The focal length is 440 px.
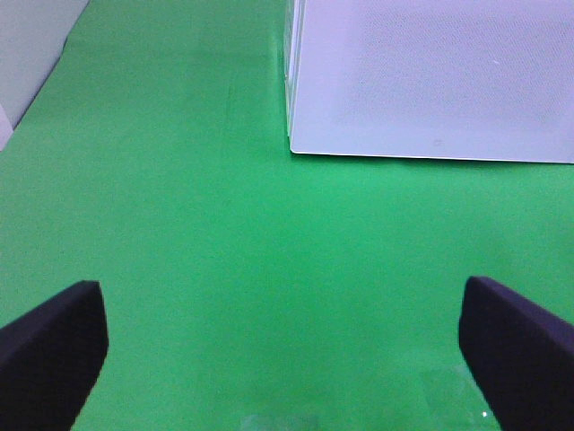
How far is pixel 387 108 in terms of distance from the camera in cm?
50.2

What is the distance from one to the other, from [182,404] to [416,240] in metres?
0.278

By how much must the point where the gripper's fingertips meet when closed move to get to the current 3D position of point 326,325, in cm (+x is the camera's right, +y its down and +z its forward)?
(3.7, 8.5, 28.1)

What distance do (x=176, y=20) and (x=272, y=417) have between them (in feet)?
2.177

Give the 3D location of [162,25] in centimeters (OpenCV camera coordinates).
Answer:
(-20.8, -28.8, 75.6)

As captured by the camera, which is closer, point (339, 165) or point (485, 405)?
point (485, 405)

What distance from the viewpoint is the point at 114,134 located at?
0.563 m

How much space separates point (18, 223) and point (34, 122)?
0.556 feet

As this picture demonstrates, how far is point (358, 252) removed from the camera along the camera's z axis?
0.458 meters

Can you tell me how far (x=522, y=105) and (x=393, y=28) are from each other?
18.5 centimetres

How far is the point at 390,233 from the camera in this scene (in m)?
0.478

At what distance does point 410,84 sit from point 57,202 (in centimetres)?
40.1

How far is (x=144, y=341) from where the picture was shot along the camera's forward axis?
0.383 metres

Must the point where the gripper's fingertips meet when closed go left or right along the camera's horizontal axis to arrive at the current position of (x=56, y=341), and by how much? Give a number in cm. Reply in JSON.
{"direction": "left", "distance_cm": 4.9}

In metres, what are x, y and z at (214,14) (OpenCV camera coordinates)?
(-0.126, -0.322, 0.793)

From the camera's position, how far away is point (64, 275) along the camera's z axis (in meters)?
0.422

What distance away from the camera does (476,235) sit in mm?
482

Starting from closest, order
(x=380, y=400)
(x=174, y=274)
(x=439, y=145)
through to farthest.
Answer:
(x=380, y=400)
(x=174, y=274)
(x=439, y=145)

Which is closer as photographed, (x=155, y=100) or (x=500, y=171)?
(x=500, y=171)

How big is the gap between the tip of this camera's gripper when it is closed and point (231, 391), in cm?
27.2

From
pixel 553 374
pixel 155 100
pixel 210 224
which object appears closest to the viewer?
pixel 553 374

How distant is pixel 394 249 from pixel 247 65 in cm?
38.2

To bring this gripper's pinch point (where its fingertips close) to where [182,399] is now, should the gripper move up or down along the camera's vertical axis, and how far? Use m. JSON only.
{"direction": "down", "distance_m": 0.129}

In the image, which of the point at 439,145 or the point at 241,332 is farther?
the point at 439,145

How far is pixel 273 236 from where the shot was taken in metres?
0.466

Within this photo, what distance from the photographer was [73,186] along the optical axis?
50.0 centimetres

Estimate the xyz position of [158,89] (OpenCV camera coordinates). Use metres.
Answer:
(-0.181, -0.152, 0.633)
